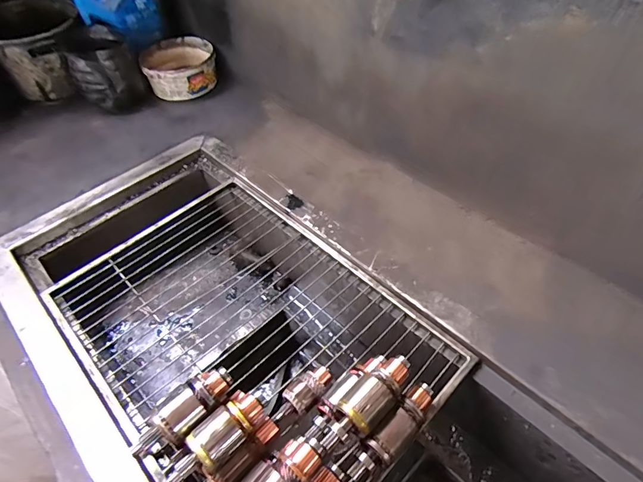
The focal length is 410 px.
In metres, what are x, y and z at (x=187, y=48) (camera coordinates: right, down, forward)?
(-0.373, -0.537, 1.134)

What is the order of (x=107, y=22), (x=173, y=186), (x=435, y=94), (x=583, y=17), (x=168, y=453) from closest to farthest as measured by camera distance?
(x=583, y=17) < (x=168, y=453) < (x=435, y=94) < (x=173, y=186) < (x=107, y=22)

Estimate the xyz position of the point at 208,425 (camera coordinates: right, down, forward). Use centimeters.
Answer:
(-13.5, 22.2, 48.7)

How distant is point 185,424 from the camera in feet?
1.62

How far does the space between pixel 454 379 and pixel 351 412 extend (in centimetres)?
18.1

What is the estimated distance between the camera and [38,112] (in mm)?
1055

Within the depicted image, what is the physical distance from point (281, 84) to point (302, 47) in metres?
0.13

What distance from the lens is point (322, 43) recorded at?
31.89 inches

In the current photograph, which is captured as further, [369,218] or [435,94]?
[369,218]

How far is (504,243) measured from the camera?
72.1 cm

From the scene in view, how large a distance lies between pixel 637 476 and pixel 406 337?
0.33 metres

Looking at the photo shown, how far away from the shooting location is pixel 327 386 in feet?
1.90

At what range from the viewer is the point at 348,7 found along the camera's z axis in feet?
2.35

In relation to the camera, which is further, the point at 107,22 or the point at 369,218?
the point at 107,22

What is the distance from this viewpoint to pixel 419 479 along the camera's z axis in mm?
659

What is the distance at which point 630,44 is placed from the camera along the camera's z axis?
454 millimetres

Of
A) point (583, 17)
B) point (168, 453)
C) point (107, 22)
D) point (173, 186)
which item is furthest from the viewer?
point (107, 22)

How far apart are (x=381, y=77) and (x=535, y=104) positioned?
27.3 cm

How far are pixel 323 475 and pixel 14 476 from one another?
1044 mm

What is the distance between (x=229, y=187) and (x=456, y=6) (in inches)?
21.61

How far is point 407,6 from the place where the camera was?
631 millimetres

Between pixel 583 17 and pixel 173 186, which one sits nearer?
pixel 583 17

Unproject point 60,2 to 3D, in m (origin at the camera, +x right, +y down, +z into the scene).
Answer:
(-0.689, -0.631, 1.072)
